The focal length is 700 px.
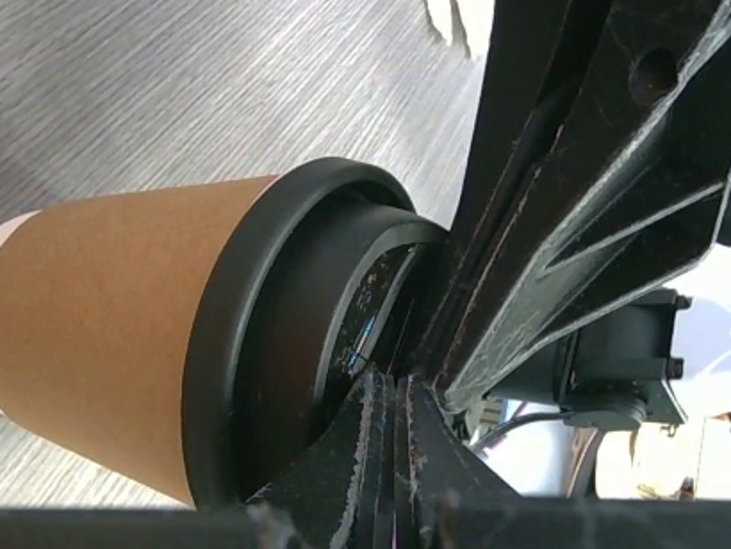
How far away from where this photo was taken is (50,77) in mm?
197

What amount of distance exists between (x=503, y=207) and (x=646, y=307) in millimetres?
331

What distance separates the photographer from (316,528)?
7.1 cm

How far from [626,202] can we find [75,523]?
14.0 centimetres

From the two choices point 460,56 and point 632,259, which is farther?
point 460,56

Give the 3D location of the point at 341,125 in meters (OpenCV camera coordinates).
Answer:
(-0.011, -0.069, 0.333)

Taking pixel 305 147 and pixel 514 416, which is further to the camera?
pixel 514 416

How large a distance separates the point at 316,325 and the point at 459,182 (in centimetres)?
35.8

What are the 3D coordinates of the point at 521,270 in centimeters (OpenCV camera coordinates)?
(3.2, -0.1, 14.1)

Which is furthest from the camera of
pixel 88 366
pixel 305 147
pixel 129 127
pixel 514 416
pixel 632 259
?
pixel 514 416

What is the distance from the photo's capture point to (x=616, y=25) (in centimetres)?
12.4

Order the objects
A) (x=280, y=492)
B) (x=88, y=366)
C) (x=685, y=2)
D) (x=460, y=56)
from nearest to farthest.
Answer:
(x=280, y=492), (x=685, y=2), (x=88, y=366), (x=460, y=56)

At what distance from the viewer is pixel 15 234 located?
0.576ft

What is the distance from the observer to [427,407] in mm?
120

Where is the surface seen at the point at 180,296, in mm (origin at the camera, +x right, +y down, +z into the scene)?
(-34, 4, 132)

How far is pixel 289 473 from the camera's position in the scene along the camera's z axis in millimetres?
91

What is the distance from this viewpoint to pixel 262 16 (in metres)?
0.28

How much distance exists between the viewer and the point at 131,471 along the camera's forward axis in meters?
0.15

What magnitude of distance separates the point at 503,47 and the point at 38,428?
0.454 feet

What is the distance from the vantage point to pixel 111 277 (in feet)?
0.48

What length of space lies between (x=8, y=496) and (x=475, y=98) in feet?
1.26
